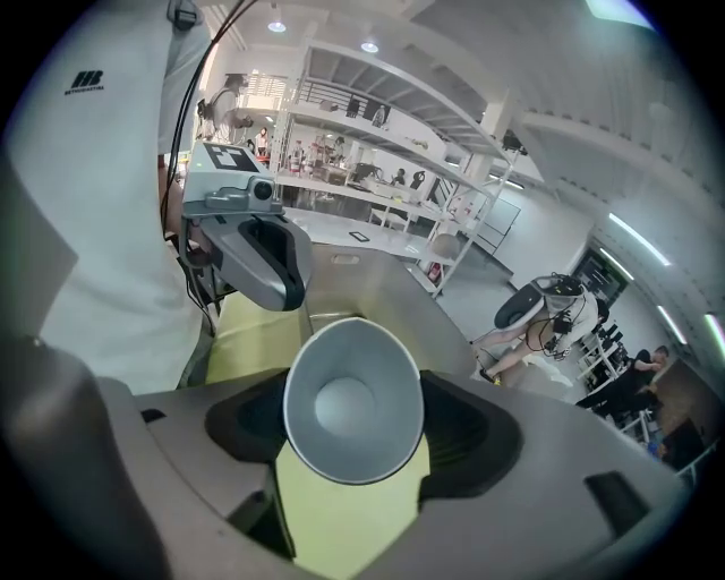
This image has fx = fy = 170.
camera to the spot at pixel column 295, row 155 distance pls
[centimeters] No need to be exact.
88 cm
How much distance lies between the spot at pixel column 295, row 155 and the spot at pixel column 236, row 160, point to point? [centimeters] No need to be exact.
103 cm
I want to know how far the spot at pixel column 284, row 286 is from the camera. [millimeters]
104 mm
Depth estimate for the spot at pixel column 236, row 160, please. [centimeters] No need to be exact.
14 cm
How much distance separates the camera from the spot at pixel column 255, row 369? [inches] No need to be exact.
14 in
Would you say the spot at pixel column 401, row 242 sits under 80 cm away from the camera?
no
